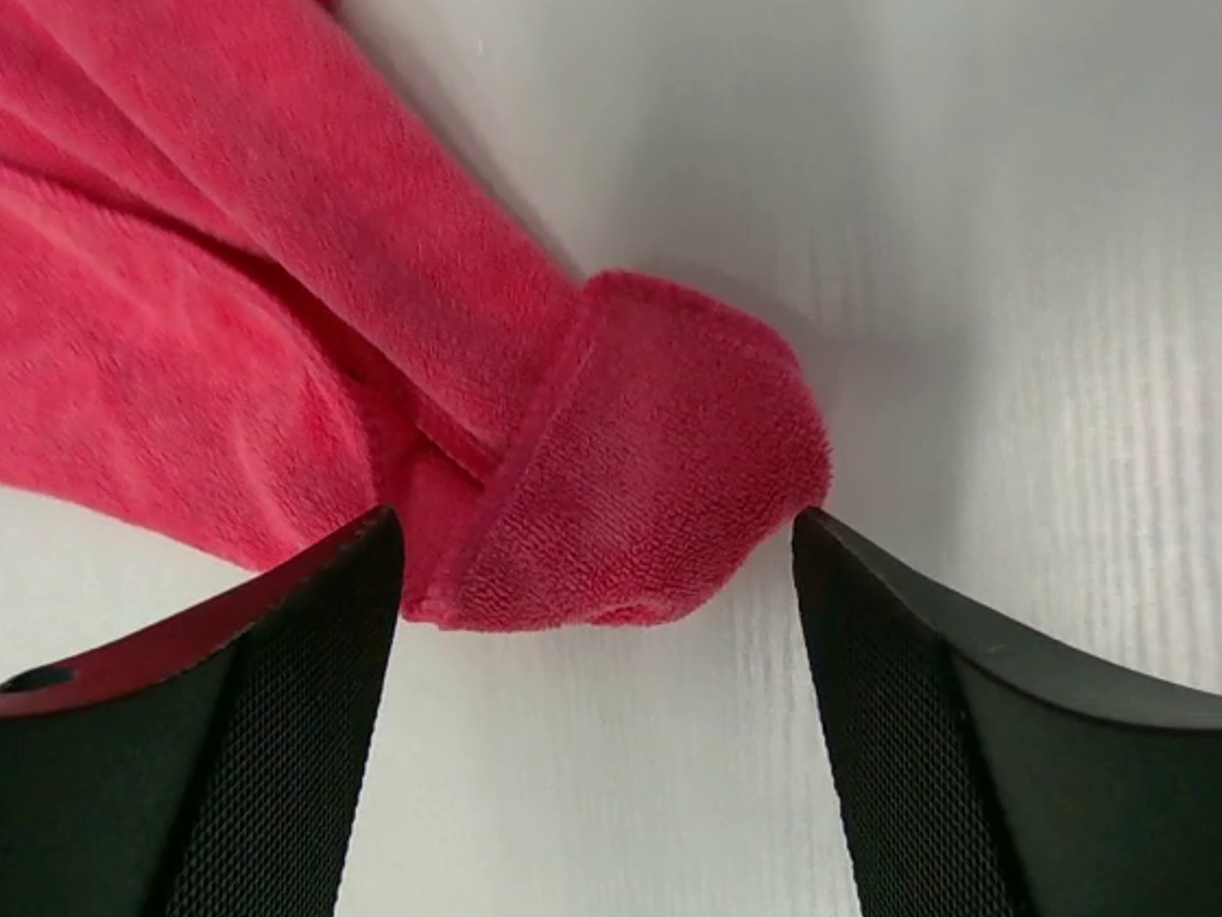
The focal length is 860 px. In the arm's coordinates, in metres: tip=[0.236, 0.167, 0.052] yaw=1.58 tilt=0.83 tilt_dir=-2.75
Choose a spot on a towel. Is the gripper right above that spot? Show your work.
Towel: pixel (642, 466)
Where the gripper would land: (617, 510)
Gap right in the picture ≈ 0.004 m
Gap up in the picture ≈ 0.008 m
Picture right, in the arm's axes = (cos(yaw), sin(yaw)) = (cos(1.58), sin(1.58)) = (-0.009, 1.000)
Picture up, in the arm's axes = (-sin(yaw), cos(yaw)) = (-1.000, -0.009)
Move = gap right · picture right + gap up · picture up = 0.004 · (-0.009, 1.000) + 0.008 · (-1.000, -0.009) = (-0.008, 0.004) m
Target = tip + move = (0.236, 0.167) + (-0.008, 0.004) = (0.228, 0.171) m
Length of the move = √((-0.008)² + 0.004²) = 0.009 m
Lined up (within 0.02 m)? 0.009 < 0.02, so yes
